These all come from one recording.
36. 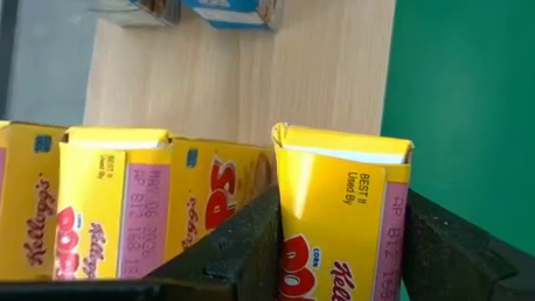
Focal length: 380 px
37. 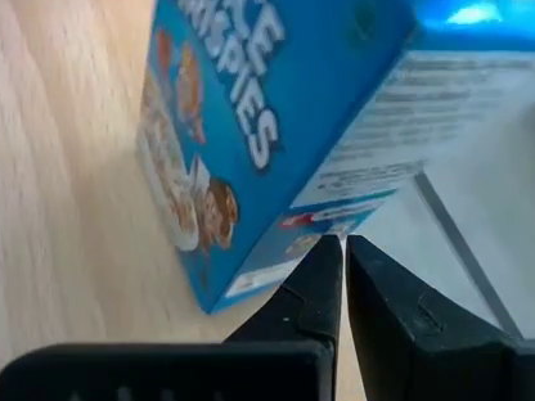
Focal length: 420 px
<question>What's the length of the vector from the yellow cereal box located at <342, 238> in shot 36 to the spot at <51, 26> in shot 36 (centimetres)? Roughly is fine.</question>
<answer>171</answer>
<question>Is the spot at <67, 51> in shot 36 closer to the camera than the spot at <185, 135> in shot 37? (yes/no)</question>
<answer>No.</answer>
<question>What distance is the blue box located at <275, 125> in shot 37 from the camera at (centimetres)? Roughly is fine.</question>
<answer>8</answer>
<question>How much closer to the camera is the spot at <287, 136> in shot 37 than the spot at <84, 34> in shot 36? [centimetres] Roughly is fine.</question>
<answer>138</answer>
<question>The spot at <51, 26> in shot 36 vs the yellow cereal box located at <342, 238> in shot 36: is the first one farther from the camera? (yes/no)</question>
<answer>Yes.</answer>
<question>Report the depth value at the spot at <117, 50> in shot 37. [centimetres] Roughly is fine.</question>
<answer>18</answer>
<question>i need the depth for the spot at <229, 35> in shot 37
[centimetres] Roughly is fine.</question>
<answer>9</answer>
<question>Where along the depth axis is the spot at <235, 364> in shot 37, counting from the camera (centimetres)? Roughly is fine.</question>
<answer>3</answer>
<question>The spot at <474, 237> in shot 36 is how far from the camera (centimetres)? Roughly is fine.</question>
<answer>7</answer>
